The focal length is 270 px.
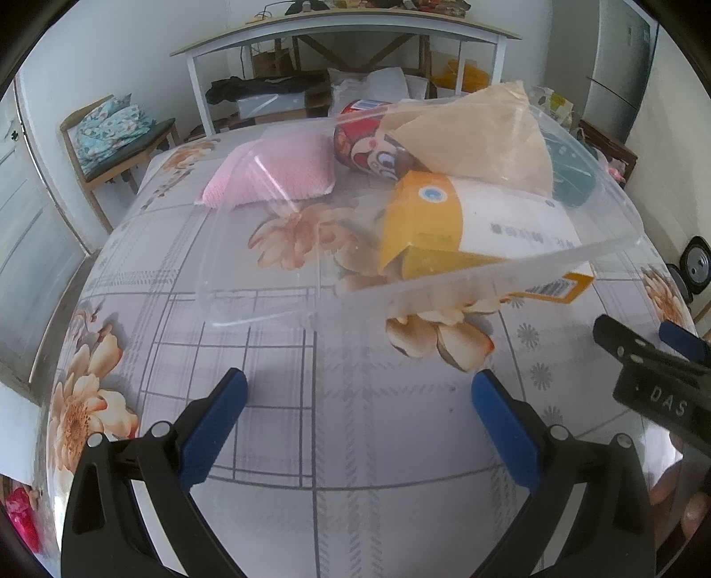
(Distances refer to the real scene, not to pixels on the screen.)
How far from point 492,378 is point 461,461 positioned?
0.038 metres

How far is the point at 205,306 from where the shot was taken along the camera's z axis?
0.142 metres

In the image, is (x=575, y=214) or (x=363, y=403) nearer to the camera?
(x=363, y=403)

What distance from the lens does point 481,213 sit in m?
0.134

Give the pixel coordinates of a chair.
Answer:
[132,151]

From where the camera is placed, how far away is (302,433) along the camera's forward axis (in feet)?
0.342

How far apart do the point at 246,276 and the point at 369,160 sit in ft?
0.397

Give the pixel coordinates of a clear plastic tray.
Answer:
(275, 249)

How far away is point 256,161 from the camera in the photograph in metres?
0.183

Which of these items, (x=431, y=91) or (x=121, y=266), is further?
(x=431, y=91)

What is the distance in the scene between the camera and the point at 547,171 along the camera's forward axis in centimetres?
12.9

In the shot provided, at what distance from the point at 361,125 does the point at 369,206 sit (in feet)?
0.207

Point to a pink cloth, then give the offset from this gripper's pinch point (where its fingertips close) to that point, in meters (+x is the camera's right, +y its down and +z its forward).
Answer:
(275, 177), offset (-0.058, -0.124, 0.050)

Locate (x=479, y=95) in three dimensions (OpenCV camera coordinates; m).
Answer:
(0.068, -0.112, 0.107)

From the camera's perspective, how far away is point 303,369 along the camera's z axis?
12.1cm

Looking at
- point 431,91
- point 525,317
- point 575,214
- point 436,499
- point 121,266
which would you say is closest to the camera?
point 436,499

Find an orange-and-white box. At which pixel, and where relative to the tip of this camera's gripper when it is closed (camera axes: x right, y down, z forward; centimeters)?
(480,227), offset (6.6, -7.3, -0.1)

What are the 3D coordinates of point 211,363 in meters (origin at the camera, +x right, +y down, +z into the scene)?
(-0.072, 0.032, 0.123)

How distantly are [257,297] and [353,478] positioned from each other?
105mm

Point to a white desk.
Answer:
[346, 22]

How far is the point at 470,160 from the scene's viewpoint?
0.456ft

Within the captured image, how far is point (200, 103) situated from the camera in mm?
750

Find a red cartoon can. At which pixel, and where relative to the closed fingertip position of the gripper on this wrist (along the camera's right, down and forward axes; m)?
(369, 146), offset (0.010, -0.146, 0.046)
